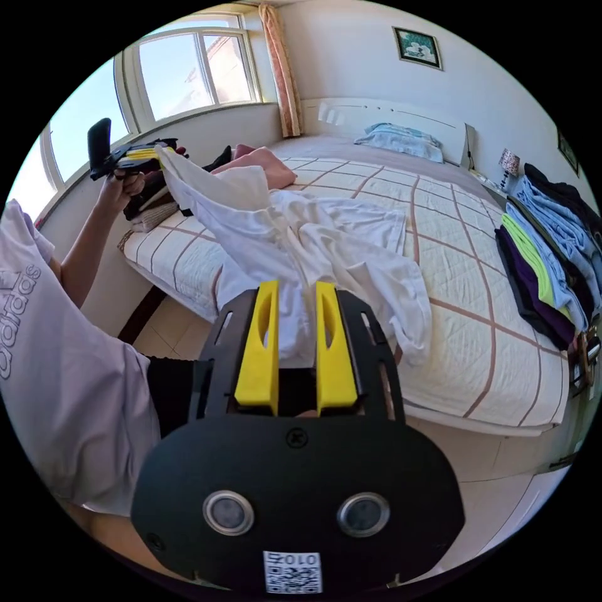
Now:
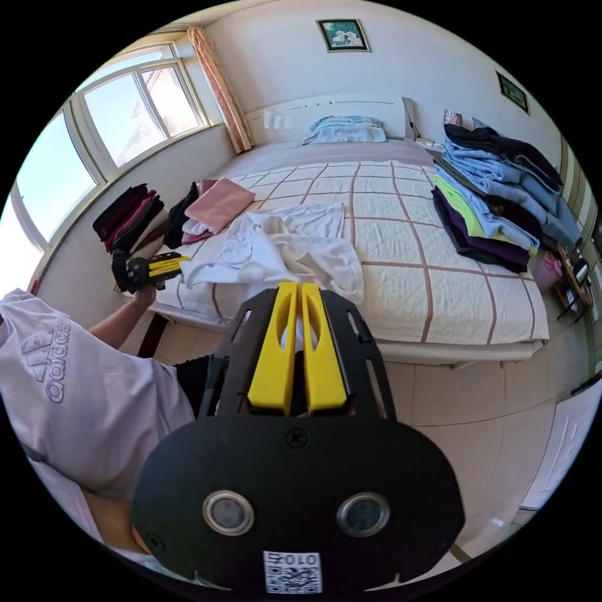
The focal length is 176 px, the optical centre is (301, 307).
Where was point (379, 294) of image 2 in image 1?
[441, 350]
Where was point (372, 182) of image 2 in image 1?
[433, 200]
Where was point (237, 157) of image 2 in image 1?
[283, 141]
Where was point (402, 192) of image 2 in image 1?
[466, 221]
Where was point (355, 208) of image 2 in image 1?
[418, 223]
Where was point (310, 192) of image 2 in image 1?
[363, 189]
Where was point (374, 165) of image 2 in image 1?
[433, 183]
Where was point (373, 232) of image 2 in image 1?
[440, 260]
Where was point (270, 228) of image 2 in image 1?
[312, 216]
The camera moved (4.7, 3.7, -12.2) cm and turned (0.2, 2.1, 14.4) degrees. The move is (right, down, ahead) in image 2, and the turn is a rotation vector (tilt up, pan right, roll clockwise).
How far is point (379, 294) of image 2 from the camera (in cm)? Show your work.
In image 1: (441, 350)
Lens distortion: too large to triangulate
Estimated depth ≈ 32.5 cm
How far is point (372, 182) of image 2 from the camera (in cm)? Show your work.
In image 1: (433, 200)
Lens distortion: too large to triangulate
Estimated depth ≈ 56.1 cm
